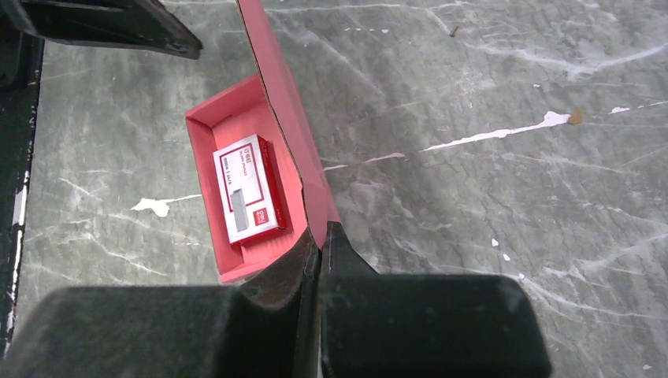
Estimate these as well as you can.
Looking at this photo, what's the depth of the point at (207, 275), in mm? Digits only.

243

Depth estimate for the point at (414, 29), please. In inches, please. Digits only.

10.1

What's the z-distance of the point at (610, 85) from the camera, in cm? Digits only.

22.1

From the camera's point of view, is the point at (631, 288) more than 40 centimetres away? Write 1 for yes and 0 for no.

0

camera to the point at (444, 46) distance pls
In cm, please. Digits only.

25.0

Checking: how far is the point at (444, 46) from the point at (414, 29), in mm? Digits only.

27

